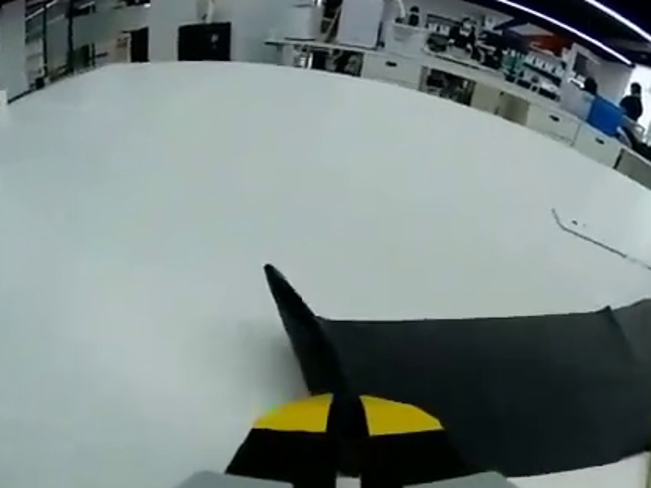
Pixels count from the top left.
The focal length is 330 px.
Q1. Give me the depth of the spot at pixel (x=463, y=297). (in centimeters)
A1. Roughly 23 cm from the viewpoint.

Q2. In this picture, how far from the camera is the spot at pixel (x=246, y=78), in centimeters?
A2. Somewhere near 73 cm.

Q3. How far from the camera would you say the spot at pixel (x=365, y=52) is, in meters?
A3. Estimated at 1.93 m.

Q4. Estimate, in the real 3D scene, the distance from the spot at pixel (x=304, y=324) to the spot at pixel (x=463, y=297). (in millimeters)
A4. Looks like 137 mm.

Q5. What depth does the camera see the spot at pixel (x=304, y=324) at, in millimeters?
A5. I'd estimate 157 mm.

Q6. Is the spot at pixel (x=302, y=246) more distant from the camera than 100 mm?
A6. Yes

